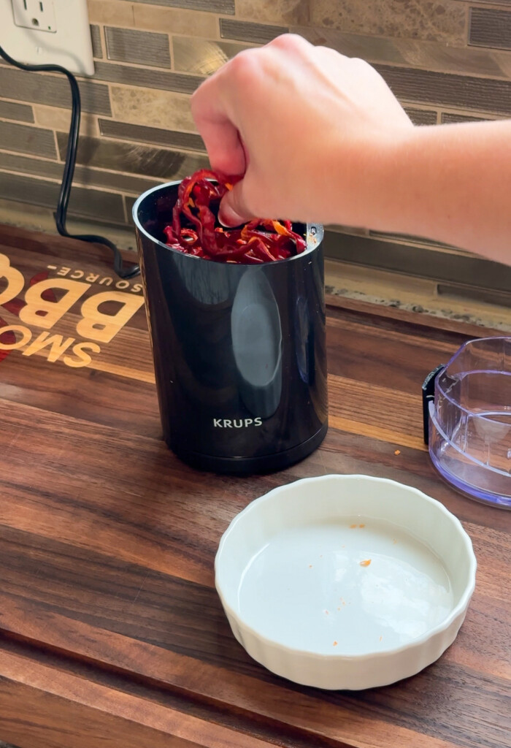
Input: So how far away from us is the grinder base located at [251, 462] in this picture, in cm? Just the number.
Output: 68.1
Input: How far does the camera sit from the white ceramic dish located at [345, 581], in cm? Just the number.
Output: 62.5
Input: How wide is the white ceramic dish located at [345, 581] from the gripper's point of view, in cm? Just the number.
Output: 12.2
